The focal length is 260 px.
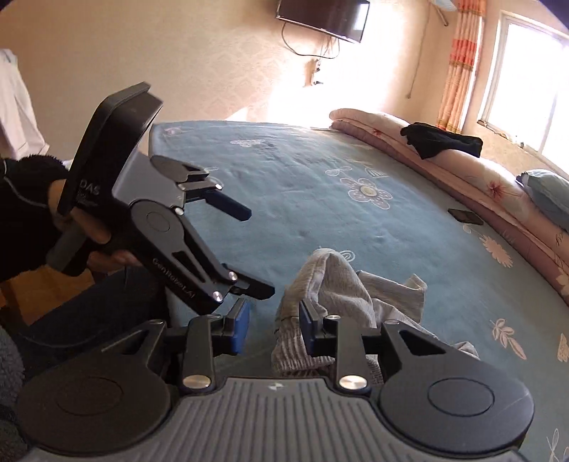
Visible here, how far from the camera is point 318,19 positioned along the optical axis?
1.285 meters

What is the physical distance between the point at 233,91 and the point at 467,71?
2.164 m

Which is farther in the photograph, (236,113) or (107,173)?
(236,113)

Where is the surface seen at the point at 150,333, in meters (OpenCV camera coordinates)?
(-0.042, 0.030, 0.078)

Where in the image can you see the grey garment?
(341, 284)

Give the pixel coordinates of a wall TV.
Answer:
(320, 15)

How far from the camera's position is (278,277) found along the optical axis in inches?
15.93

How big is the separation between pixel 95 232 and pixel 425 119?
300.1cm

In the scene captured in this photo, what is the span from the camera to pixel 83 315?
28.7cm

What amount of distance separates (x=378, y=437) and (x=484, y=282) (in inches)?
25.69

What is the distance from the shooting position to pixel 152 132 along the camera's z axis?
91.4 cm

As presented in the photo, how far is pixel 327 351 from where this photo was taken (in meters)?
0.092

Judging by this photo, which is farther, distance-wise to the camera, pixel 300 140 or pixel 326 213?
pixel 300 140

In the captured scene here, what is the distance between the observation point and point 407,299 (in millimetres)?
356

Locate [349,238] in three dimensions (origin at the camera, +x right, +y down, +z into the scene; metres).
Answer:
(0.145, -0.012, 0.514)

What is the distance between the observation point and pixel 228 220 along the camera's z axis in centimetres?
50.4

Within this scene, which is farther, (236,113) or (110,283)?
(236,113)

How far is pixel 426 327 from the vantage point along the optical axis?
1.190 feet

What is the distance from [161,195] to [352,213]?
501mm
